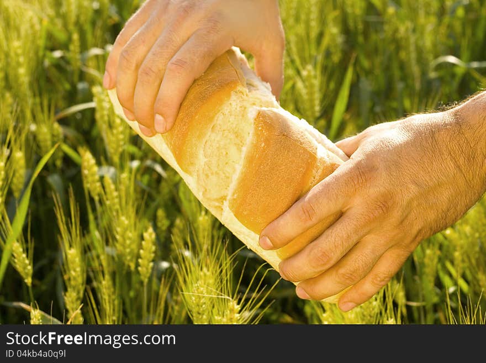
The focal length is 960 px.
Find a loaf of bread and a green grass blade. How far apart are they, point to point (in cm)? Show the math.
Loaf of bread: at (243, 152), depth ≈ 80.4 cm
Green grass blade: at (342, 101), depth ≈ 109.2 cm
Offset across the image ≈ 13.0 cm
Depth offset = 109.2 - 80.4 = 28.8 cm
Straight-line distance = sqrt(offset across the image^2 + depth offset^2) = sqrt(13.0^2 + 28.8^2) = 31.6 cm
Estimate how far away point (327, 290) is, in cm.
80.4
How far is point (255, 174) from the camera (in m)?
0.796
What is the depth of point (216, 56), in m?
0.841
